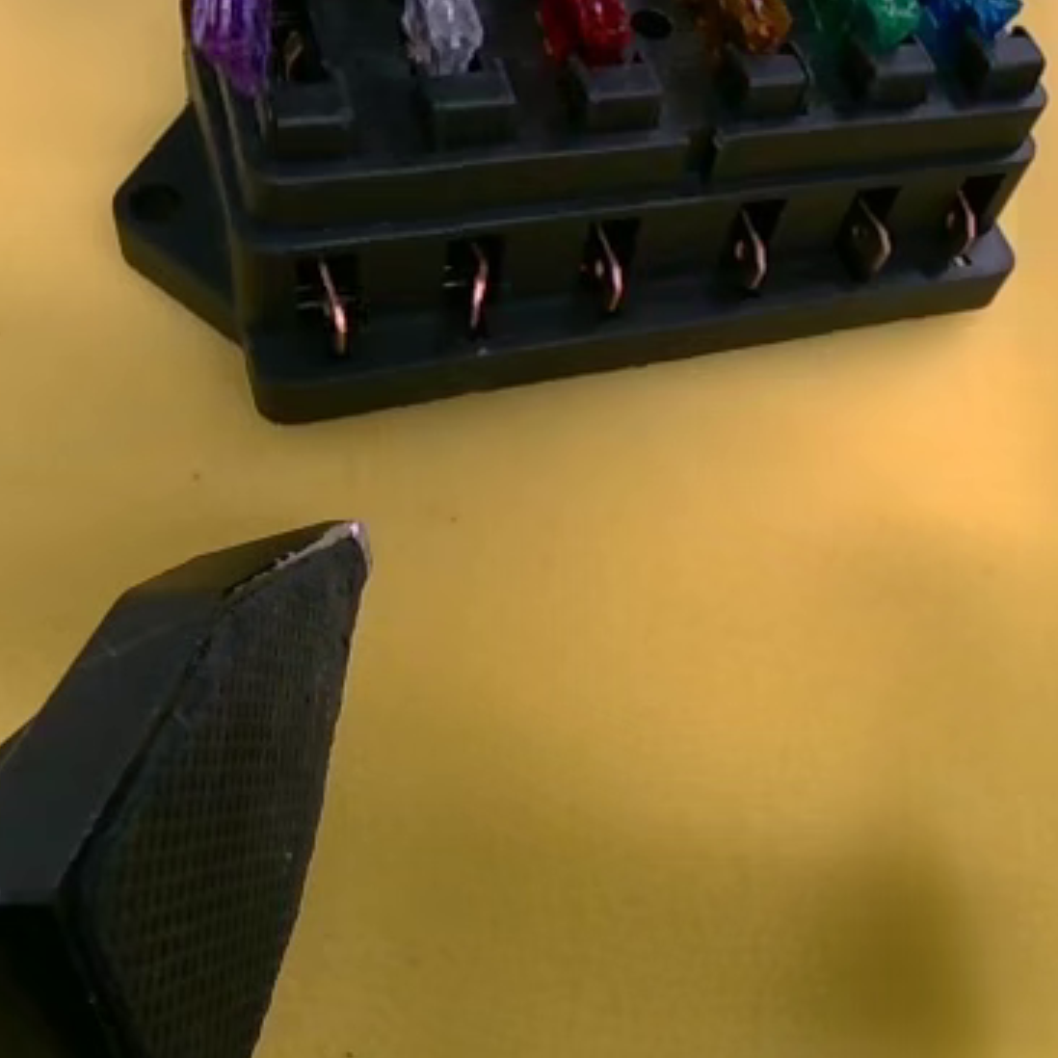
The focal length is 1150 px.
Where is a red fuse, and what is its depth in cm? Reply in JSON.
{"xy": [579, 1], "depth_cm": 11.7}
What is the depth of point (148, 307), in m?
0.125
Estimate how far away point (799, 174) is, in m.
0.126
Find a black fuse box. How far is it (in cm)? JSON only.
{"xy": [521, 218], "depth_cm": 11.5}
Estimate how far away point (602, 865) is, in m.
0.102
